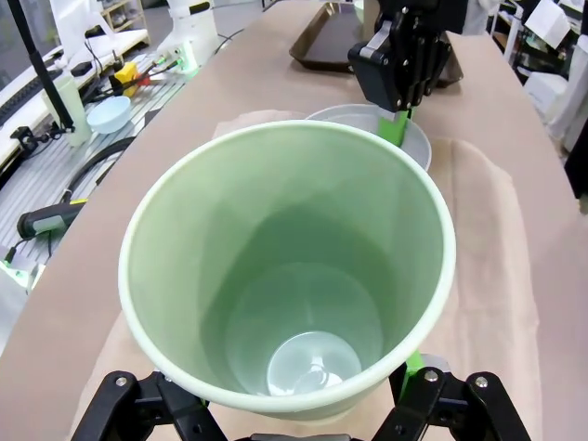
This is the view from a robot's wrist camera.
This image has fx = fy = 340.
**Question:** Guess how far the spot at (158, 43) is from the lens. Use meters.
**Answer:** 2.990 m.

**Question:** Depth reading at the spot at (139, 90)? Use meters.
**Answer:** 0.812 m.

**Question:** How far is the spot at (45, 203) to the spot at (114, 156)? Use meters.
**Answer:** 0.181 m.

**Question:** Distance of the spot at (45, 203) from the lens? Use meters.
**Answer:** 0.566 m.

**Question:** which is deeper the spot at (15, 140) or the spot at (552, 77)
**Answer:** The spot at (552, 77).

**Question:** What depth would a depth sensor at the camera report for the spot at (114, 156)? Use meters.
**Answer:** 0.633 m.

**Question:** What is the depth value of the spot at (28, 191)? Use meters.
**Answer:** 0.595 m.

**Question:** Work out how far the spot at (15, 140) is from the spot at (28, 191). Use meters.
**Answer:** 0.188 m.

